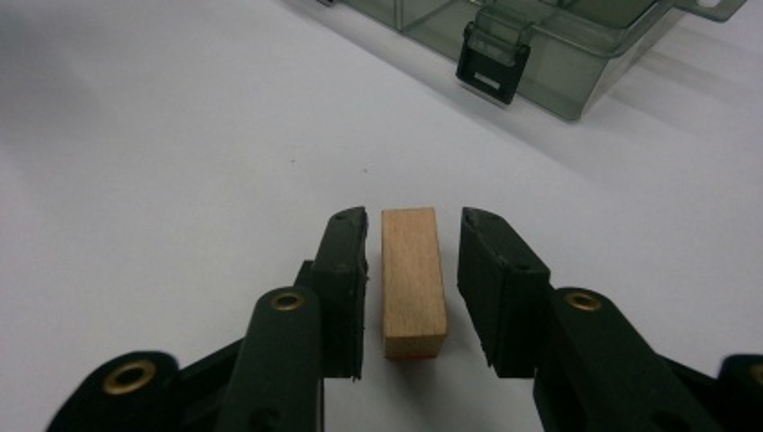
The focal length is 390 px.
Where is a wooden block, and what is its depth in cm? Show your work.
Location: (411, 281)
Opposite edges: (382, 283), (441, 283)
Apparent size = 441 - 382 = 59 px
True size ≈ 1.5 cm
Depth = focal length × true size / apparent size = 390 × 1.5 / 59 = 9.9 cm
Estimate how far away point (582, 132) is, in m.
0.155
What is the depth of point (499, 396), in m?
0.104
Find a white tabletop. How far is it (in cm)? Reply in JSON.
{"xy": [164, 152], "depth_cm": 15.8}
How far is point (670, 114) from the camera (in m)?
0.159
